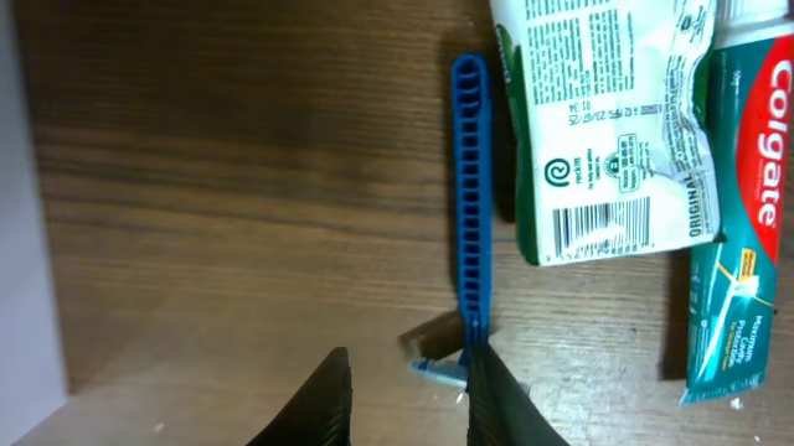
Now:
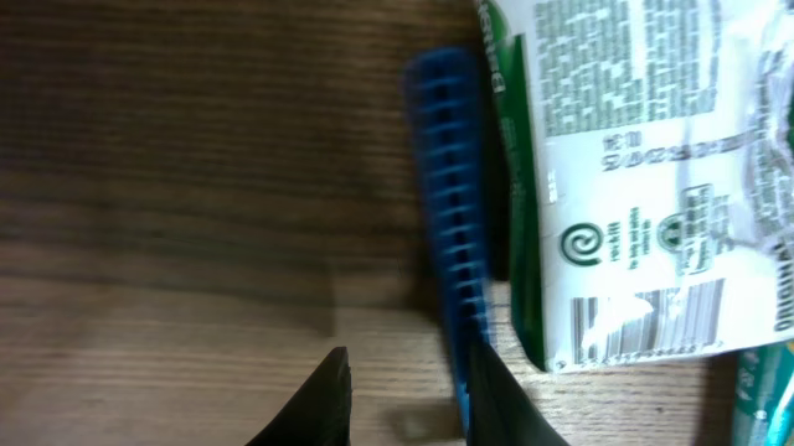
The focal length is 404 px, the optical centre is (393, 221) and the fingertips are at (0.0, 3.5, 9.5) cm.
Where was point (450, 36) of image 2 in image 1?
[476, 48]
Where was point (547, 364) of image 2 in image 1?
[539, 258]
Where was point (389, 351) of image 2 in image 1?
[429, 274]
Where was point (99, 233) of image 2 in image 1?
[234, 181]
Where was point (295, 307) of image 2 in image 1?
[363, 238]
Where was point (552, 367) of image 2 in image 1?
[542, 260]
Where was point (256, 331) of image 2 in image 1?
[334, 256]
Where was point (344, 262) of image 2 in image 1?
[399, 203]
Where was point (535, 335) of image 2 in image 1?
[531, 238]
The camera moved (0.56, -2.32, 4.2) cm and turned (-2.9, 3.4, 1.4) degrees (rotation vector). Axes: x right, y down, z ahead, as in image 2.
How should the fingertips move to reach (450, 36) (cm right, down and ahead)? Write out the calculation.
In image 1: (476, 48)
Lens distortion: small
With the camera's turn undone = (476, 48) rotated by (2.9, -3.4, -1.4) degrees = (448, 23)
Shift in y = 23 - 36 = -13 px
Pixels from centre = 23 - 221 = -198 px
Depth = (focal length · move down - pixels from centre · move ahead) / shift = (404 · (-2.32) - (-198) · 4.2) / (-13) = (-937.28 - (-831.6)) / (-13) = -105.68 / (-13) = 8.1 cm
Right of the camera = (x - centre x) · depth / focal length = (450 - 393) · 8.1 / 404 = 1.1 cm
Down from the camera = (y - centre y) · depth / focal length = (36 - 221) · 8.1 / 404 = -3.7 cm
Offset = (right, down, depth) - fingertips = (1.1, -3.7, 8.1) - (0.0, 3.5, 9.5) = (1.1, -7.2, -1.4) cm
Between the fingers? no
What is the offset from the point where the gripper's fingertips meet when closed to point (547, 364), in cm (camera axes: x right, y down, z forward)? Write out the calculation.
In image 1: (539, 258)
Lens distortion: small
With the camera's turn undone = (539, 258) rotated by (2.9, -3.4, -1.4) degrees = (513, 234)
Shift in y = 234 - 364 = -130 px
Pixels from centre = 234 - 221 = 13 px
Depth = (focal length · move down - pixels from centre · move ahead) / shift = (404 · (-2.32) - 13 · 4.2) / (-130) = (-937.28 - 54.6) / (-130) = -991.88 / (-130) = 7.6 cm
Right of the camera = (x - centre x) · depth / focal length = (547 - 393) · 7.6 / 404 = 2.9 cm
Down from the camera = (y - centre y) · depth / focal length = (364 - 221) · 7.6 / 404 = 2.7 cm
Offset = (right, down, depth) - fingertips = (2.9, 2.7, 7.6) - (0.0, 3.5, 9.5) = (2.9, -0.8, -1.9) cm
Between the fingers? maybe
